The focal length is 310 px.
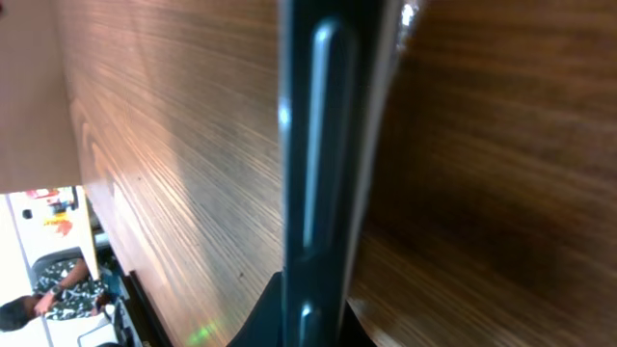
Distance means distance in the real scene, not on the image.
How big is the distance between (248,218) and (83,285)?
8.412 ft

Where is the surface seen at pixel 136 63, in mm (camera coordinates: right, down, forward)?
(-147, -95, 269)

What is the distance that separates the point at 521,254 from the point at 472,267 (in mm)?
13

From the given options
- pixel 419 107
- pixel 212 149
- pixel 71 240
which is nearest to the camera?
pixel 419 107

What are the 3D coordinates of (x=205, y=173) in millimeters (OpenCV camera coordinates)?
(-65, 1, 204)

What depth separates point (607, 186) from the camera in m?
0.063

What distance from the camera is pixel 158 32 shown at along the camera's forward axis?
0.221m

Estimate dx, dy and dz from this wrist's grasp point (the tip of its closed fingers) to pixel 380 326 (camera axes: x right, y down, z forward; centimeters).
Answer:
(2.8, 2.1, 1.9)

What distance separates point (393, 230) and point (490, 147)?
0.129 feet

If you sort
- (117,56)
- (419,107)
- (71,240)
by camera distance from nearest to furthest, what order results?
(419,107), (117,56), (71,240)

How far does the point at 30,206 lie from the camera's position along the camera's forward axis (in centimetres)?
179.7

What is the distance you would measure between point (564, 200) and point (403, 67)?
51mm

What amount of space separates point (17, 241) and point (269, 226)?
2608 millimetres

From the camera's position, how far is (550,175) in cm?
6.9

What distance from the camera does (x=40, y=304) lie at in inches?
81.48

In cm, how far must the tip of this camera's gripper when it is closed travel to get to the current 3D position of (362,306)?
3.6

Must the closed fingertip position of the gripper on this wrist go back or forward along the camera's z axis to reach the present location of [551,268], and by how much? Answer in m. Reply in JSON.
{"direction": "back", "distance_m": 0.023}

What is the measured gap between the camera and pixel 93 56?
0.388 m

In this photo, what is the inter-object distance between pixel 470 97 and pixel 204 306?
24.7 centimetres

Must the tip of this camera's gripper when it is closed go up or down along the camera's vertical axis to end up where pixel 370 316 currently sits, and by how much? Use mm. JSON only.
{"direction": "down", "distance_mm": 19}

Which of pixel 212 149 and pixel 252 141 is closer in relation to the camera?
pixel 252 141

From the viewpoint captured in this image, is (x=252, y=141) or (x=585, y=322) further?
(x=252, y=141)

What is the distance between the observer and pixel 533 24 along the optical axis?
6.7 cm

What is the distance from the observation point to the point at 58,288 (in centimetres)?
206.9

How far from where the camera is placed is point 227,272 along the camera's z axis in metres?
0.207

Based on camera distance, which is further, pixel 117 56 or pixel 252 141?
pixel 117 56

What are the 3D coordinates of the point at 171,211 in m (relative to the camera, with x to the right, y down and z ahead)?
(-0.116, 0.034, 0.270)
